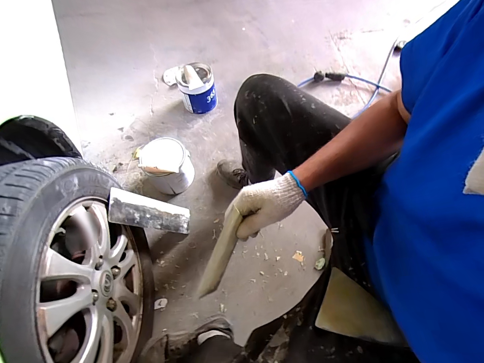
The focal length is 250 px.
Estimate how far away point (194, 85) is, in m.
0.979
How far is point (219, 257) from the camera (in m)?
0.365
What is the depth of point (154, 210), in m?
0.731
